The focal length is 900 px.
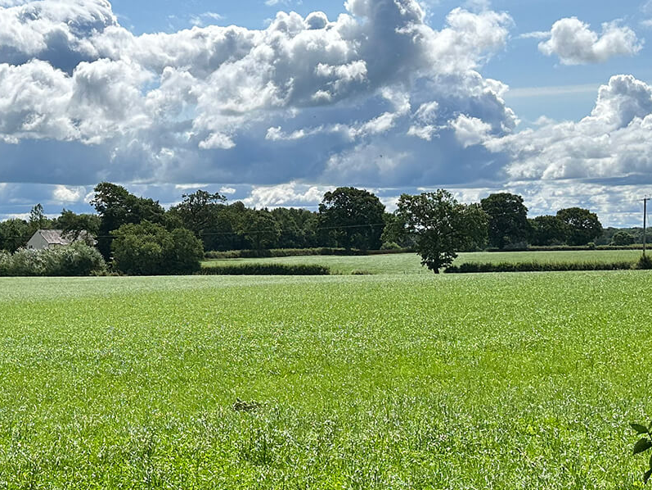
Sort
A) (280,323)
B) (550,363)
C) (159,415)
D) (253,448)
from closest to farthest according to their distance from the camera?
(253,448) < (159,415) < (550,363) < (280,323)

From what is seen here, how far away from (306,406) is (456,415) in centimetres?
333

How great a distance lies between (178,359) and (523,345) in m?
10.3

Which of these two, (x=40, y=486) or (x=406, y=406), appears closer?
(x=40, y=486)

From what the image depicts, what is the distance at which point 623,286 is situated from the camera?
50.7 metres

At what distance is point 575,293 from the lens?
46107mm

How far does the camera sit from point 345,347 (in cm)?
2839

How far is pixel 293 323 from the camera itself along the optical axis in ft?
118

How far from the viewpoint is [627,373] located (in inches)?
904

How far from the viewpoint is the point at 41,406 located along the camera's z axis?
62.3 ft

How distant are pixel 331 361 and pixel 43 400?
893cm

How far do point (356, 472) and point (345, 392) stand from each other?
8.15 metres

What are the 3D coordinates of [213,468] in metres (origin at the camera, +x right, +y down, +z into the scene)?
(-1.68, 3.32, 13.29)

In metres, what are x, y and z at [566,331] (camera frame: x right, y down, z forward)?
(7.70, 2.82, 31.08)

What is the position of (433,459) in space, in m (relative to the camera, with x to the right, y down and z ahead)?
(1.53, 3.16, 13.73)

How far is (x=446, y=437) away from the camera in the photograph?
1507 cm

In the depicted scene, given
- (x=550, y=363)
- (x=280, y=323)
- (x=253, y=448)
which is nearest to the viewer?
(x=253, y=448)

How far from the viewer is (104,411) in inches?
714

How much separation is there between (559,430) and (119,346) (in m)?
17.7

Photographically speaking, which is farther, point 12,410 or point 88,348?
point 88,348

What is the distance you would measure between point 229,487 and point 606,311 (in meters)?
27.0

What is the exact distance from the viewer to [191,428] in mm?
16149
